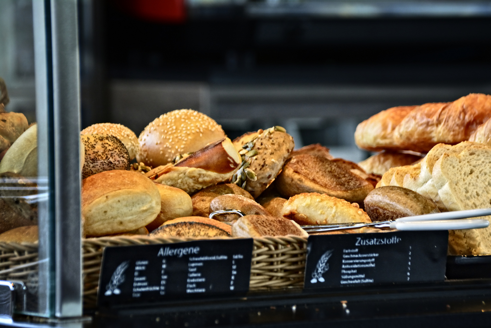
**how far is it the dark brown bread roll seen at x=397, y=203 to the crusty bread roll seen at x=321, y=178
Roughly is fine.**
~14 cm

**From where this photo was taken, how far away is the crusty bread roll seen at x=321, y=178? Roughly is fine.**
~82 cm

